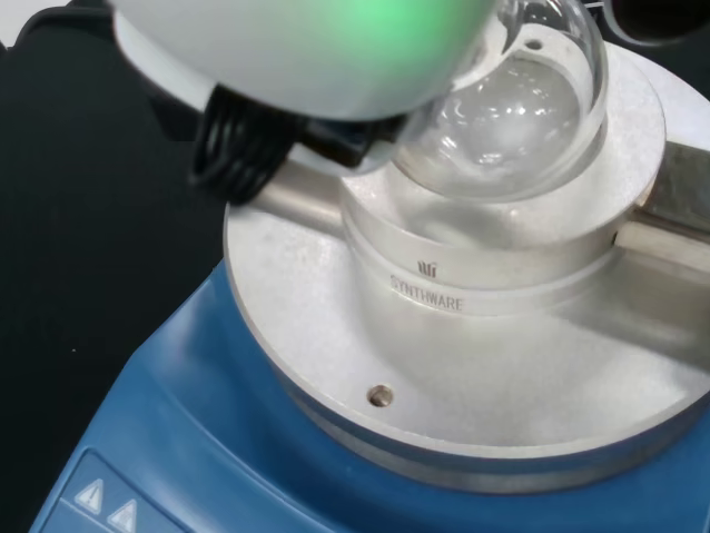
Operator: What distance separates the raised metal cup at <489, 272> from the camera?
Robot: approx. 0.149 meters
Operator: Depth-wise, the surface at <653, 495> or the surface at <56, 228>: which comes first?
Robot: the surface at <653, 495>
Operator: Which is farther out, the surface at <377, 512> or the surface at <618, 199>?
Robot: the surface at <377, 512>
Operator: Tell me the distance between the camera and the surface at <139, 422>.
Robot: approx. 0.193 meters
